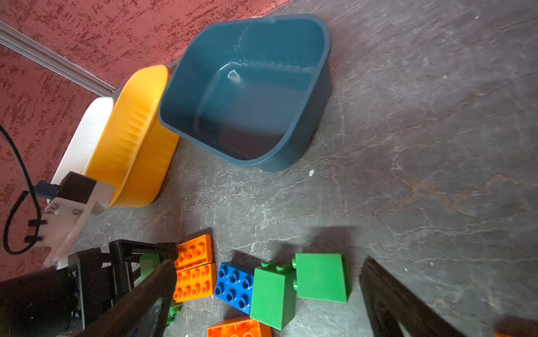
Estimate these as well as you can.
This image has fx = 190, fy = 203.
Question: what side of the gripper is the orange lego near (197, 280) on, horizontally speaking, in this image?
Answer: left

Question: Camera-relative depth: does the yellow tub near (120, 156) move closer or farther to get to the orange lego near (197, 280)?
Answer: closer

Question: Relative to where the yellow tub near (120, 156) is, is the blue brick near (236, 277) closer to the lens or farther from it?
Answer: closer

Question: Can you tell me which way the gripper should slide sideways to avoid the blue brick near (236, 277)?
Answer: right

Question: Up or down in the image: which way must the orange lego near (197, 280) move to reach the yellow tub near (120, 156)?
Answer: up

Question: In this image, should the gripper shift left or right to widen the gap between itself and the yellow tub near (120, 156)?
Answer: right

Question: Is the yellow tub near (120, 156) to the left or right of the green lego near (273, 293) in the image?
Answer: left

